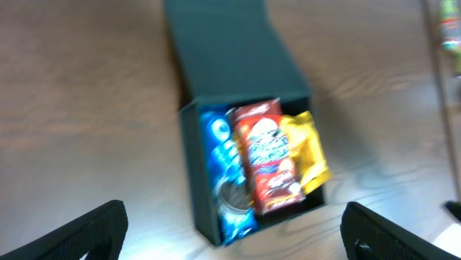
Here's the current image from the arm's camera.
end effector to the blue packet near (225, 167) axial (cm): 18
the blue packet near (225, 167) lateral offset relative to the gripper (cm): 1 to the left
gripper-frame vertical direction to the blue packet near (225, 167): down
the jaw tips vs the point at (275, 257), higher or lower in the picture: higher
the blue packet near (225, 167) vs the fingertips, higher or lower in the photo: higher
